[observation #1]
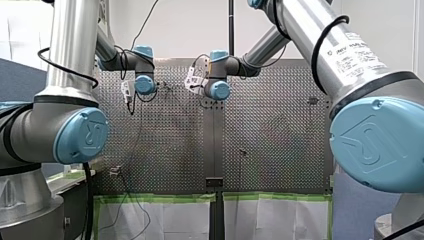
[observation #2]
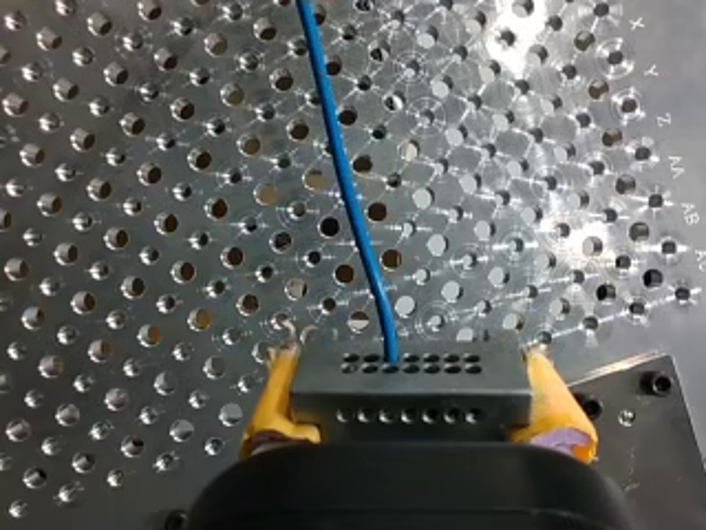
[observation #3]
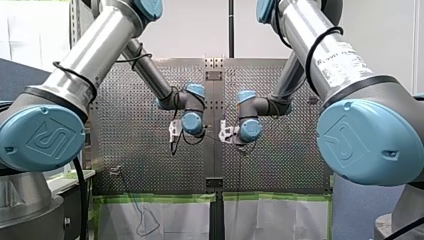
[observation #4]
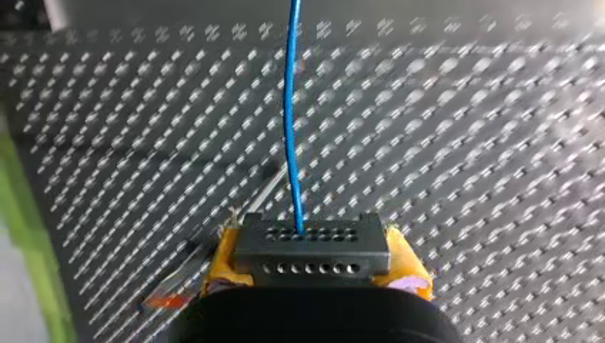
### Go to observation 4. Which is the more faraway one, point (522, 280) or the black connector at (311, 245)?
point (522, 280)

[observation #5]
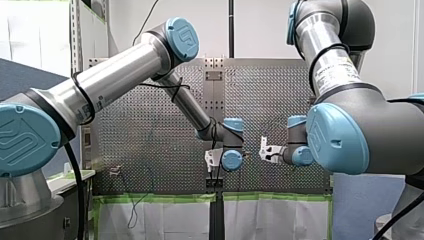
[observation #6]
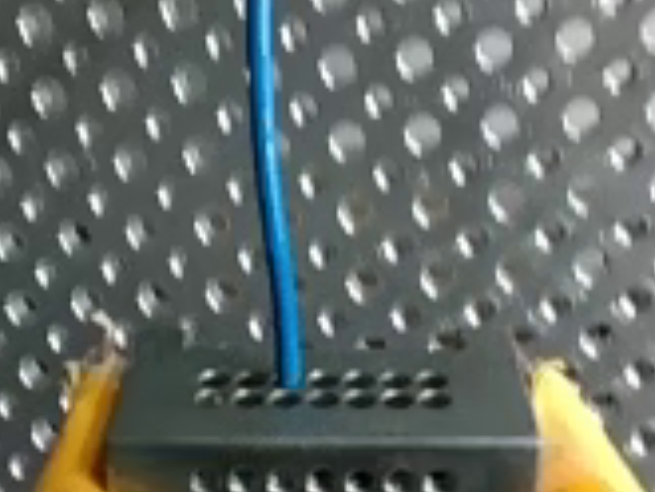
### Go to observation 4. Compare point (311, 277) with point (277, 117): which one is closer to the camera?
point (311, 277)

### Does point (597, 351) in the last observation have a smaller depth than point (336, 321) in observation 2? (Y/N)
N

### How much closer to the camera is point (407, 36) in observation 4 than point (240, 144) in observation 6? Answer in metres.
0.047

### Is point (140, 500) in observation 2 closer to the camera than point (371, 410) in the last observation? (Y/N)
N

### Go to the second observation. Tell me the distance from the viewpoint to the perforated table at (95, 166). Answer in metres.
0.268

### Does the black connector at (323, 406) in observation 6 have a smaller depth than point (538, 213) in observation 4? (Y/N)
Y

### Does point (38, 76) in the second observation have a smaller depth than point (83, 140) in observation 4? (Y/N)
Y

